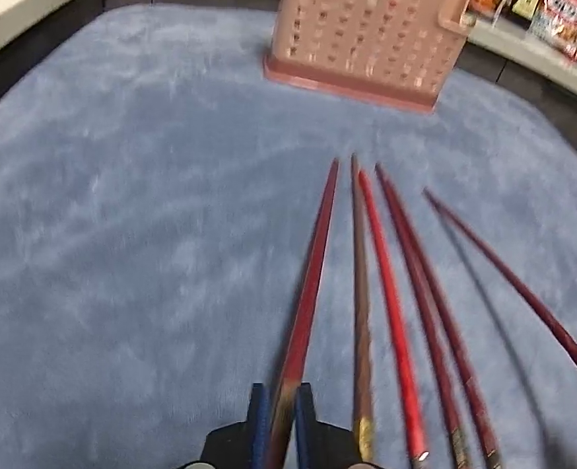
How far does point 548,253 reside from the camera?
11.50 inches

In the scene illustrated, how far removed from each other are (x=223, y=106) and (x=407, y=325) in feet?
0.723

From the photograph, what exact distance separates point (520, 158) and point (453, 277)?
0.249m

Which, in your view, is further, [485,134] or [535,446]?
[485,134]

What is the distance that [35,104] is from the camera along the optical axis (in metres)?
0.281

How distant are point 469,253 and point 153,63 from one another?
12.81 inches

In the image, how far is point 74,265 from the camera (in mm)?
189

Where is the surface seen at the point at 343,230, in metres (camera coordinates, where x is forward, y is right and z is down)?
(0.247, 0.034, -0.003)

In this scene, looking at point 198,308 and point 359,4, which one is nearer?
point 198,308

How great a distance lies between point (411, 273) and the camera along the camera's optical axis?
9.28 inches

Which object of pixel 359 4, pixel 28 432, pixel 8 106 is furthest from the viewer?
pixel 359 4

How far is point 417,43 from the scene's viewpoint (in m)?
0.350

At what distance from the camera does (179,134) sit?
28.0 cm

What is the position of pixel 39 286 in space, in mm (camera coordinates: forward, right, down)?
(176, -126, 23)

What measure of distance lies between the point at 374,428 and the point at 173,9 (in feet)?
1.823

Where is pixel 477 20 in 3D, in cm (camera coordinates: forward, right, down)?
(69.7, 38.9, -46.0)

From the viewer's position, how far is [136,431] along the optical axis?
143 millimetres

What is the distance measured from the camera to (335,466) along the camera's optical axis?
2.93 inches

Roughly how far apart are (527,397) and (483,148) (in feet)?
0.893

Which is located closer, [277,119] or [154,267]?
[154,267]

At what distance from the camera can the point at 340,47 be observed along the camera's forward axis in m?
0.350

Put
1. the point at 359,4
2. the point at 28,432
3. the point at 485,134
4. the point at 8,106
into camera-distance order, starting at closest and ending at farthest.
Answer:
1. the point at 28,432
2. the point at 8,106
3. the point at 359,4
4. the point at 485,134

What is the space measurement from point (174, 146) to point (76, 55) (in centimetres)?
21.0
